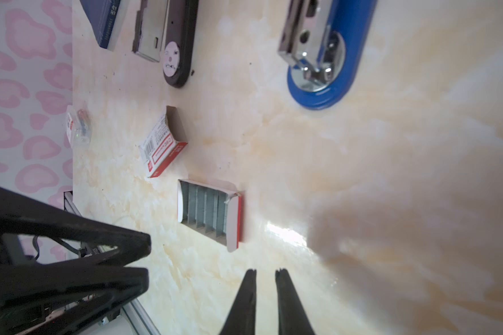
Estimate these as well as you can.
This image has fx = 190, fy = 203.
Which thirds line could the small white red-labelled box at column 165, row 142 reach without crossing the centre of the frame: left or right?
Left.
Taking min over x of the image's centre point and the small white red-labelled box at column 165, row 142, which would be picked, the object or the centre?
The object.
